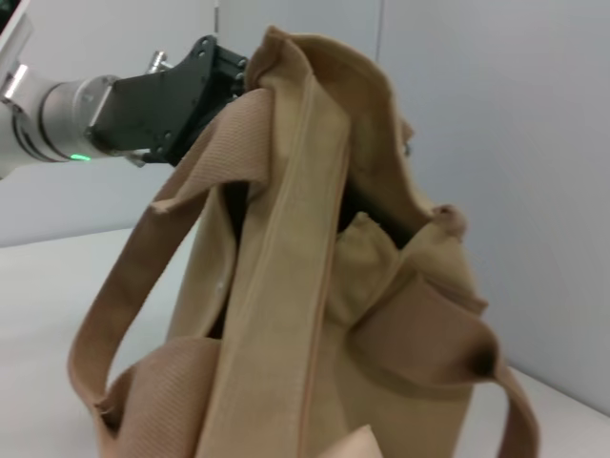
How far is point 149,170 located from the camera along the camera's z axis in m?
1.010

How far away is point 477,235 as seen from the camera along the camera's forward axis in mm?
679

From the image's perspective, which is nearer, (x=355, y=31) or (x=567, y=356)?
(x=567, y=356)

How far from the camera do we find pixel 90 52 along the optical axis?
0.894 meters

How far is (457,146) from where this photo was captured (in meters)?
0.676

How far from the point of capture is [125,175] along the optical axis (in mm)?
986

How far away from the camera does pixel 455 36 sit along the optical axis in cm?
65.2

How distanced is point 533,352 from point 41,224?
0.747 meters

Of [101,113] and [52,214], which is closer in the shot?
[101,113]

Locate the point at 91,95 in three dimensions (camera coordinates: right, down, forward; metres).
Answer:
(-0.153, -0.094, 0.405)

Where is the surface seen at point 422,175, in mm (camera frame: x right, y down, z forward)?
(139, -69, 723)

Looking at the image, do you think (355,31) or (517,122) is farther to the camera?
(355,31)

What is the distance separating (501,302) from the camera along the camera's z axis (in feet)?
2.203

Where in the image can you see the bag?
[315,287]

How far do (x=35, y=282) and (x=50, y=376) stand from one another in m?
0.231

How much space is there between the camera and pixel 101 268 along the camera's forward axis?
82.8 centimetres

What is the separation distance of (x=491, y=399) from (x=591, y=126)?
286mm

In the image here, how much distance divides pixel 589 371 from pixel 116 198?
75.7cm
